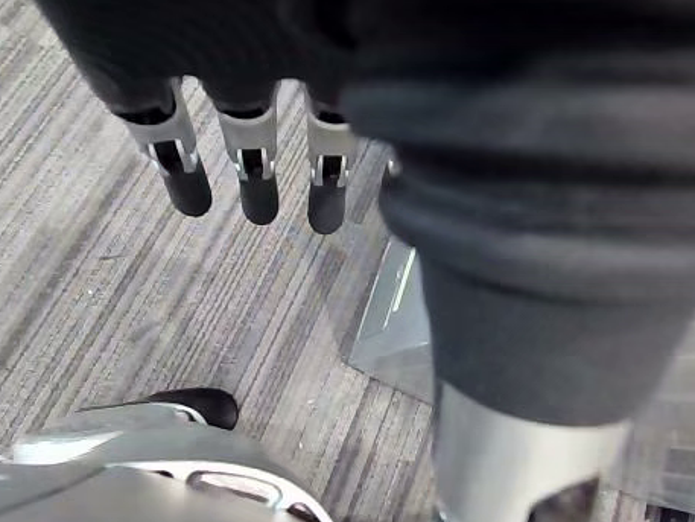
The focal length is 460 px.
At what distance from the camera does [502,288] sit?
0.182 feet

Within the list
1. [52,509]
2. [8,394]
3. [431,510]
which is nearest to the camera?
[52,509]

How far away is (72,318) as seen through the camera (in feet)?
1.643

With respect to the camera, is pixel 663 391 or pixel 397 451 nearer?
pixel 663 391

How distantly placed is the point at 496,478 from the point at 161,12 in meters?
0.082

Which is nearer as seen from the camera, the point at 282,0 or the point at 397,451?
the point at 282,0

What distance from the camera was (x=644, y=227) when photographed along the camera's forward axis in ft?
0.154

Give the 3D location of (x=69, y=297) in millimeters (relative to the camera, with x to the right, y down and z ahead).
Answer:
(-319, 42, 506)

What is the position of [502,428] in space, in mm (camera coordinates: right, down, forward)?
(22, 24, 66)

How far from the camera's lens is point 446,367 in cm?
6.8

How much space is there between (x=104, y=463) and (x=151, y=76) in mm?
180

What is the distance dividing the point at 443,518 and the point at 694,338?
6.83 inches

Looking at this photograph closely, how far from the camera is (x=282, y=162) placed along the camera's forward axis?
62.5 centimetres

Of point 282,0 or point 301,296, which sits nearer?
point 282,0

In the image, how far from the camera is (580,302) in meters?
0.054

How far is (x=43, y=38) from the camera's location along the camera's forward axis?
1.895 ft

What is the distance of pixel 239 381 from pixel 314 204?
41.4cm

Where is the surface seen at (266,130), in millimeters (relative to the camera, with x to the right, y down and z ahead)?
(-26, -41, 146)

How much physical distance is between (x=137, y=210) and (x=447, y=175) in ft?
1.868

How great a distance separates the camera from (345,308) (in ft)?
1.964

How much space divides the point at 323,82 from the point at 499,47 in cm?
3.0

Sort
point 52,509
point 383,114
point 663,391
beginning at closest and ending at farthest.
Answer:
point 383,114, point 52,509, point 663,391

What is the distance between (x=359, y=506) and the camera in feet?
1.766
